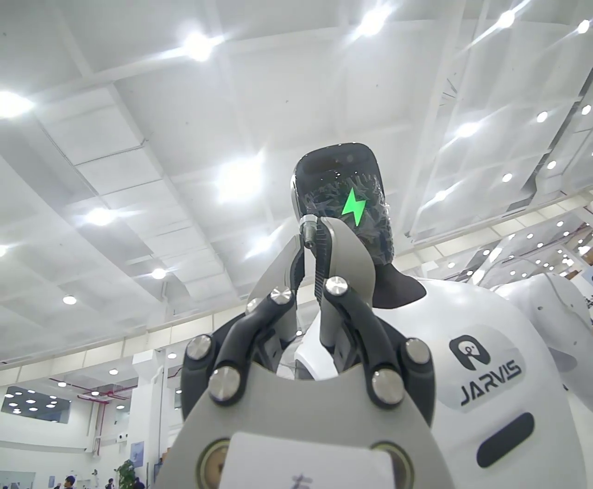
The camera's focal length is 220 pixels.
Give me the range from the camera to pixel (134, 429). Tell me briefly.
12.0 feet or so.

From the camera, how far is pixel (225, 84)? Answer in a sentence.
It's roughly 8.5 feet from the lens.

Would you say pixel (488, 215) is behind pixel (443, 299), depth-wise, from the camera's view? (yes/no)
yes

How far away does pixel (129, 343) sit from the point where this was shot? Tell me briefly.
Estimated at 13.9 feet.

